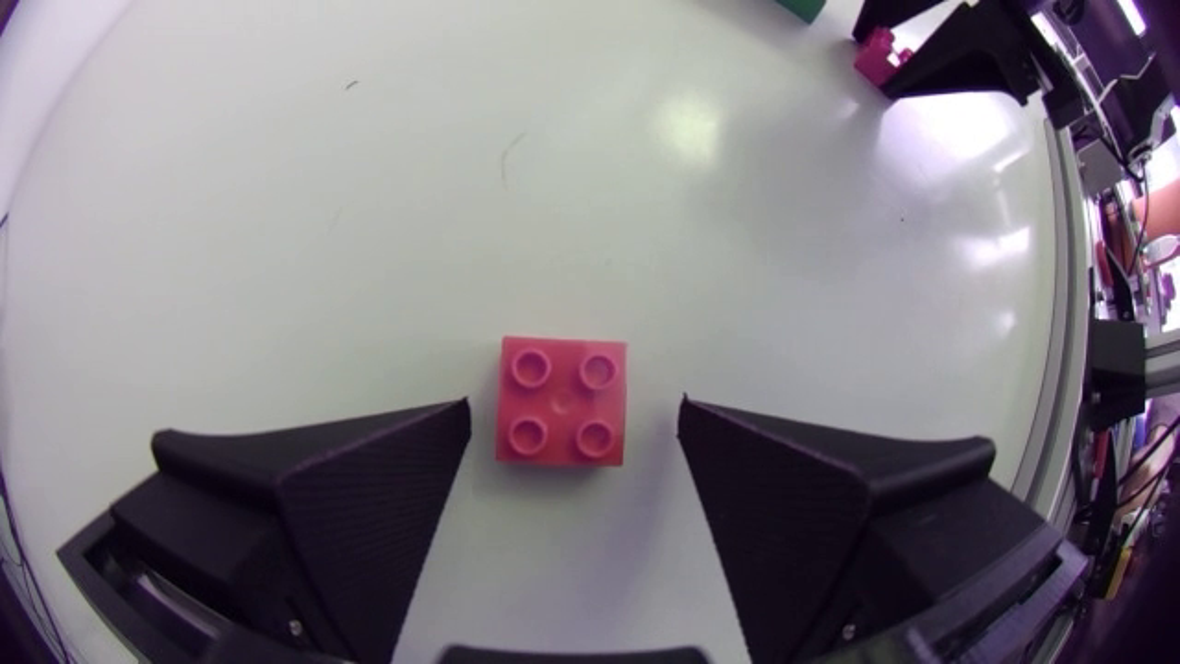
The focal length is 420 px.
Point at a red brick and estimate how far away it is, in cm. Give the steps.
Position in the image: (561, 403)
Opposite edges: (557, 466), (564, 341)
Span in pixels = sqrt((564 - 557)**2 + (466 - 341)**2) = 125 px
Physical span ~ 3.0 cm
Distance = focal length * physical span / span in pixels = 420 * 3.0 / 125 = 10.1 cm
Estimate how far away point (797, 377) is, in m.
0.123
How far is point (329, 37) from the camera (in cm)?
14.2
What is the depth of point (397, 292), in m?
0.121
